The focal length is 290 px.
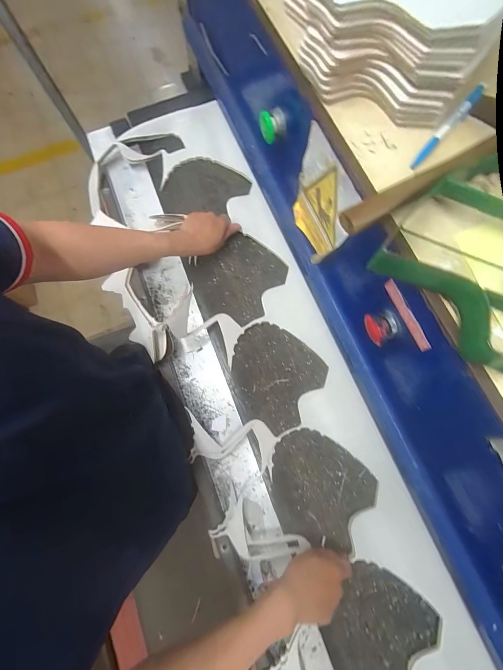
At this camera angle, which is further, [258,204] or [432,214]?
[258,204]

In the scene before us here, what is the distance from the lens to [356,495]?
0.51 meters

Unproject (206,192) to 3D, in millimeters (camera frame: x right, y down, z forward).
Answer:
(-105, -333, 678)

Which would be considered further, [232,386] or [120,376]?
[232,386]

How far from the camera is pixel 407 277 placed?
0.25 metres

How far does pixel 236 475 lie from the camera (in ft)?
1.82

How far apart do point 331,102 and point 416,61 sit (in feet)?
0.29

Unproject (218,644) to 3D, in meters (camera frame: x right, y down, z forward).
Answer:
(-0.039, 0.371, 0.347)

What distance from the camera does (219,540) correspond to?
511mm

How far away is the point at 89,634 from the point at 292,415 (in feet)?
1.30

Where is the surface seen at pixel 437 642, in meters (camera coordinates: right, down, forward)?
(0.291, 0.481, 0.454)

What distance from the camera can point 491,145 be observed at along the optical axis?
0.29 metres

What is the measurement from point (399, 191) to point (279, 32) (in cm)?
33.1

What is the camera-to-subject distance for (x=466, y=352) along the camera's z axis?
24.6cm

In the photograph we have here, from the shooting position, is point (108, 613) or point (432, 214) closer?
point (108, 613)

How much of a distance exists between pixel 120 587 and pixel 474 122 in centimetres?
61.0

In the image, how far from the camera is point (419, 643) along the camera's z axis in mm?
455

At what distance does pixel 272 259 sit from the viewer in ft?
2.09

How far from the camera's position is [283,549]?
48.8 cm

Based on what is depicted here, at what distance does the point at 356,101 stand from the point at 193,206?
1.406ft

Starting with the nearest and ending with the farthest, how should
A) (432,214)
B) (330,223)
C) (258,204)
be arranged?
1. (432,214)
2. (330,223)
3. (258,204)

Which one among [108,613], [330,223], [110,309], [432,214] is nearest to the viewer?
[108,613]

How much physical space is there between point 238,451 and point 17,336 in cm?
44.3
